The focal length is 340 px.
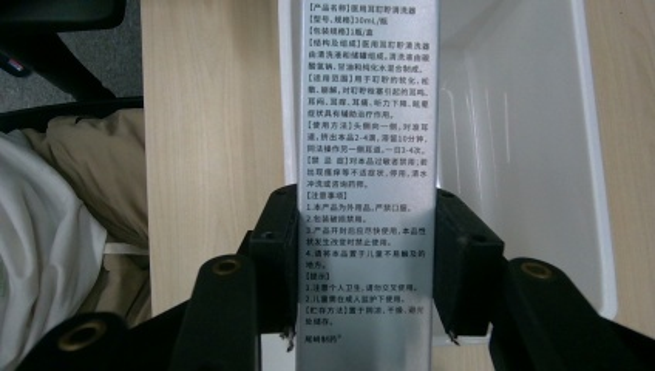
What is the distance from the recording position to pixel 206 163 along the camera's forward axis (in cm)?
32.3

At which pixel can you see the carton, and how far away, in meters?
[363,155], 0.086 meters

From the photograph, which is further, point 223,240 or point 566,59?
point 223,240

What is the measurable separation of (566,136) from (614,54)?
0.638 feet

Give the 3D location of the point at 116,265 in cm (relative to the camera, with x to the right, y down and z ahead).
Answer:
(-24.2, 9.2, 38.3)

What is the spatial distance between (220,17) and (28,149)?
0.274m

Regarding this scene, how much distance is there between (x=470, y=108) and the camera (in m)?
0.324

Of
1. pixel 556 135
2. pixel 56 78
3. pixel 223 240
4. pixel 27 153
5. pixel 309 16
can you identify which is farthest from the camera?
pixel 56 78

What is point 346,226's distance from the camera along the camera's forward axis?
8.5cm

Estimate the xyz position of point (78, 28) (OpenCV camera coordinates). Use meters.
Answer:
(-0.249, -0.157, 0.334)

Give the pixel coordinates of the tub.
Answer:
[527,155]

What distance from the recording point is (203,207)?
1.048ft

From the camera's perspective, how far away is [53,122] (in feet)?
1.412

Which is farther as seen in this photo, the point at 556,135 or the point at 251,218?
the point at 251,218

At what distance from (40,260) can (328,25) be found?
1.331 ft

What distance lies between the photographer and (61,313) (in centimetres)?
34.8

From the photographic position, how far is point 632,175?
1.045 ft

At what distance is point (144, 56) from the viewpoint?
0.332 m

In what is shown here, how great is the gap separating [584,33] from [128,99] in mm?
550
